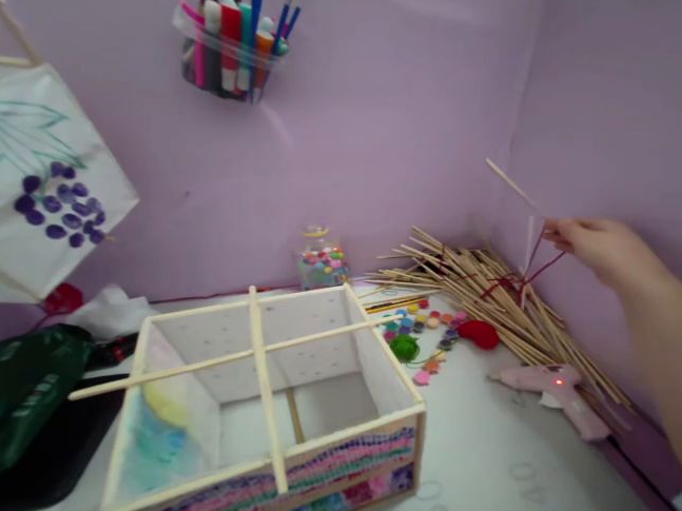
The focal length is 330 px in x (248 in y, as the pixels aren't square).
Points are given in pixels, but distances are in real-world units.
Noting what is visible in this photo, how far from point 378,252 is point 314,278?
0.480ft

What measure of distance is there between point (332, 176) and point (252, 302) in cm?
30.8

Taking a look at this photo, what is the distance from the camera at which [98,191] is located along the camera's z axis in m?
0.41

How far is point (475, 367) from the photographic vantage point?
42.1 cm

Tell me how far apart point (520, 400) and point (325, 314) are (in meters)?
0.28

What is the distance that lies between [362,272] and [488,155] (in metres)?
0.36

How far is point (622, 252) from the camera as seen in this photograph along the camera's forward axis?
25.0cm

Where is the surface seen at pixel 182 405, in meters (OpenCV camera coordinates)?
(-0.135, 0.180, 0.334)

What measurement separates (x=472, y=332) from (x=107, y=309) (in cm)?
57.7

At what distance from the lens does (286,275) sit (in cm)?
59.5

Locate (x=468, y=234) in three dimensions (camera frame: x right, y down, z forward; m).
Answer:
(0.245, -0.054, 0.595)

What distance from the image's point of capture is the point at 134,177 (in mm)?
571

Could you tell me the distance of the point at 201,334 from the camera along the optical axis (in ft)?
1.19

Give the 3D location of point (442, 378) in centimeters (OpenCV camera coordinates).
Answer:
(13.7, 21.8, 41.8)

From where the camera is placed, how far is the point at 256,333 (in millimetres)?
292

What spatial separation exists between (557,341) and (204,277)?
580mm

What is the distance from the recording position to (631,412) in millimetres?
327

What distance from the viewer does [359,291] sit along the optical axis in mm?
629
